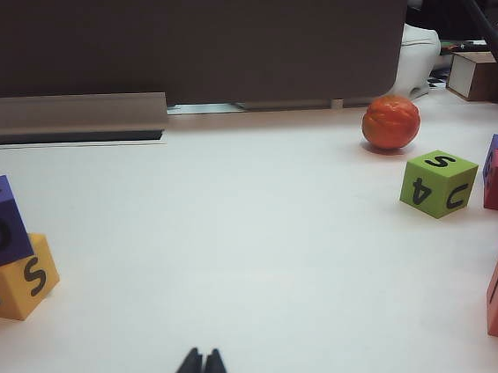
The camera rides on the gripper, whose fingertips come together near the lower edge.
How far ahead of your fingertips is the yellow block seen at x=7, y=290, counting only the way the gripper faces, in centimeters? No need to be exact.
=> approx. 16 cm
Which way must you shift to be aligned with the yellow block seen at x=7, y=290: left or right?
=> left
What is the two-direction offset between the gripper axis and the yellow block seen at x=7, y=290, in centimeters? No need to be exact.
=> 17 cm to the left / 13 cm down
